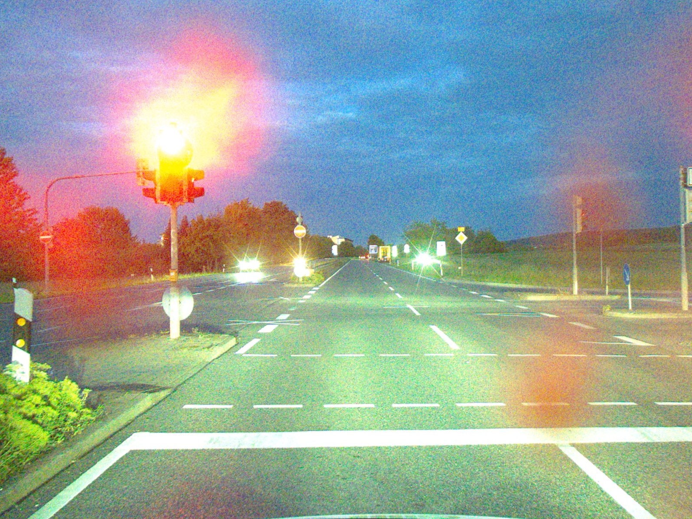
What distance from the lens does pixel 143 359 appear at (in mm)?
10209

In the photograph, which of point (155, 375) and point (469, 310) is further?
point (469, 310)

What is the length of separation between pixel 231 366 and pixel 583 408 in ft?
16.2

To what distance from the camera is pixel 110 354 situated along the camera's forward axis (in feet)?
34.6

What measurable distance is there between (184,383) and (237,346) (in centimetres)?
355

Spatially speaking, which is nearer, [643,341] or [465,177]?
[643,341]

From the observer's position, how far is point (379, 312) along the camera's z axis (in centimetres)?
1963

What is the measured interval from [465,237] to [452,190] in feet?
10.1

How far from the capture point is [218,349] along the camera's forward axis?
10.9 meters

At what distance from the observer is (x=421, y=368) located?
960 centimetres

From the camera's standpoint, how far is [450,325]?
51.7 ft

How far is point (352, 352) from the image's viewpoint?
37.1ft

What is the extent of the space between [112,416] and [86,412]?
33 cm

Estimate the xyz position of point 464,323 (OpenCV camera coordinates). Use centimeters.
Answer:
(280, 144, 1645)

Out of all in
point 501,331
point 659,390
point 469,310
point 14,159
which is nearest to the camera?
point 659,390

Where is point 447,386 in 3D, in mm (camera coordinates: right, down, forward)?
(1213, 1441, 8300)

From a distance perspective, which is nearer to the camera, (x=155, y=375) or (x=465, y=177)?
(x=155, y=375)

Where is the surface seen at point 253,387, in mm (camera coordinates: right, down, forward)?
(-1102, 1449, 8352)

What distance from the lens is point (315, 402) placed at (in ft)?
24.5

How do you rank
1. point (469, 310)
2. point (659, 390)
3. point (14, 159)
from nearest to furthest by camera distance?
1. point (659, 390)
2. point (469, 310)
3. point (14, 159)

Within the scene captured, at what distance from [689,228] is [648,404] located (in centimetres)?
1322

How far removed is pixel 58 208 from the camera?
36170 mm

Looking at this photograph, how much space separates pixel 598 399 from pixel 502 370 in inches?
82.8
